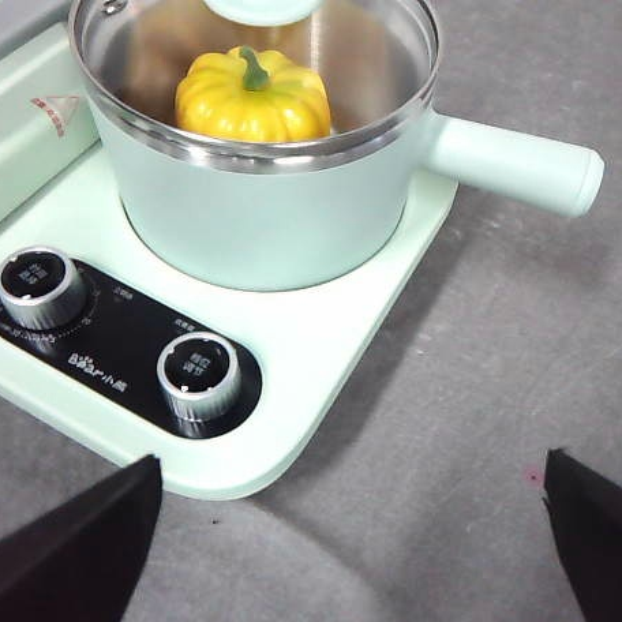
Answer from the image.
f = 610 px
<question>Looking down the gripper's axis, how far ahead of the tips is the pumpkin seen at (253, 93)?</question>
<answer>0.219 m</answer>
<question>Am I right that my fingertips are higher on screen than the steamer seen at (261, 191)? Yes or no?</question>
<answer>no</answer>
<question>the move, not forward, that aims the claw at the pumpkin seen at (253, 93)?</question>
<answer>left by 0.049 m; up by 0.069 m</answer>
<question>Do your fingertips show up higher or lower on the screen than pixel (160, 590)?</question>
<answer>higher</answer>
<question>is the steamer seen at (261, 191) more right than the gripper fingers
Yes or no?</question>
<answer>no</answer>
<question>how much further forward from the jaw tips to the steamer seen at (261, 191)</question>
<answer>0.143 m</answer>
